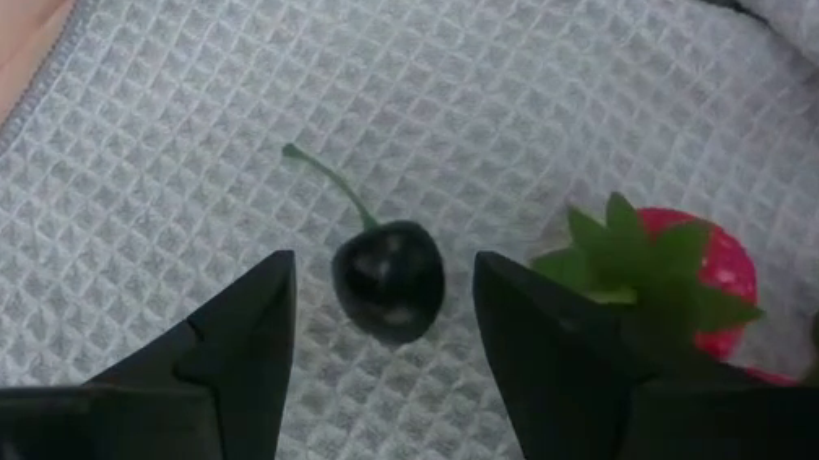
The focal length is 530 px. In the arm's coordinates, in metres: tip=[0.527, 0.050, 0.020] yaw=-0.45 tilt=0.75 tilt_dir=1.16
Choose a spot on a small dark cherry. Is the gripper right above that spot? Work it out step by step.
Small dark cherry: at (387, 280)
Going straight down, the gripper lands at: (398, 274)
Offset right in the image ≈ -0.002 m
Offset up in the image ≈ -0.001 m
Image right, in the arm's axes = (cos(yaw), sin(yaw)) = (cos(-0.45), sin(-0.45)) = (0.900, -0.435)
Image up, in the arm's axes = (-sin(yaw), cos(yaw)) = (0.435, 0.900)
Move = offset right × image right + offset up × image up = -0.002 × (0.900, -0.435) + (-0.001) × (0.435, 0.900) = (-0.002, 0.000) m
New position = tip + move = (0.527, 0.050) + (-0.002, 0.000) = (0.525, 0.050) m
Length of the move = √((-0.002)² + 0.000²) = 0.002 m
Lined up (within 0.02 m)? 0.002 < 0.02, so yes
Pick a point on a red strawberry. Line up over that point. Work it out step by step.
Red strawberry: at (686, 275)
Going straight down, the gripper lands at: (398, 274)
Offset right in the image ≈ 0.055 m
Offset up in the image ≈ -0.003 m
Image right, in the arm's axes = (cos(yaw), sin(yaw)) = (cos(-0.45), sin(-0.45)) = (0.900, -0.435)
Image up, in the arm's axes = (-sin(yaw), cos(yaw)) = (0.435, 0.900)
Move = offset right × image right + offset up × image up = 0.055 × (0.900, -0.435) + (-0.003) × (0.435, 0.900) = (0.048, -0.027) m
New position = tip + move = (0.527, 0.050) + (0.048, -0.027) = (0.575, 0.023) m
Length of the move = √(0.048² + (-0.027)²) = 0.055 m
Lined up already (within 0.02 m)? 0.055 ≥ 0.02, so no
